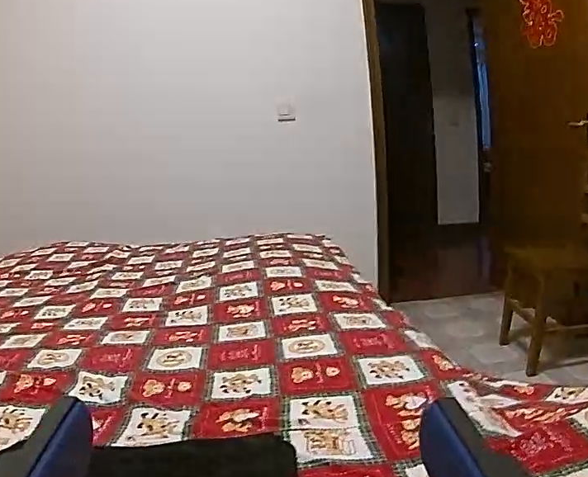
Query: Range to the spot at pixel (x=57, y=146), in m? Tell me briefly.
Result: 2.25 metres, roughly.
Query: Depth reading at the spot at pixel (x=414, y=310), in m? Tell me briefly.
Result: About 2.65 metres from the camera.
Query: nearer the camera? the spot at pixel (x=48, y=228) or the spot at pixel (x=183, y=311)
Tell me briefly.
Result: The nearer one is the spot at pixel (x=183, y=311).
